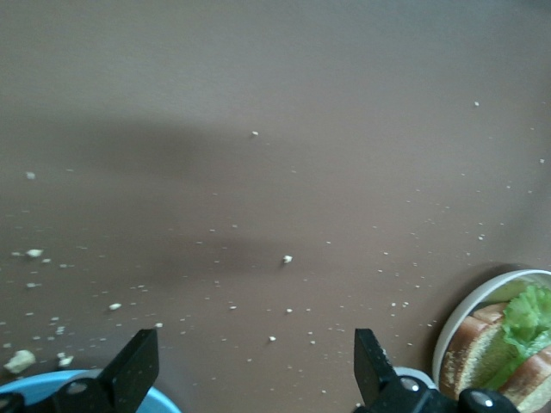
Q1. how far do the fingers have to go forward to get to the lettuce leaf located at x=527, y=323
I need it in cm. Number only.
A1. 19.4

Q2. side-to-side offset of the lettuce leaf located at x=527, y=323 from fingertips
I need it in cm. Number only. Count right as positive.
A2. 28.4

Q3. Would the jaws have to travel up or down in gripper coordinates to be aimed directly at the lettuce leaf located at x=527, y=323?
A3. down

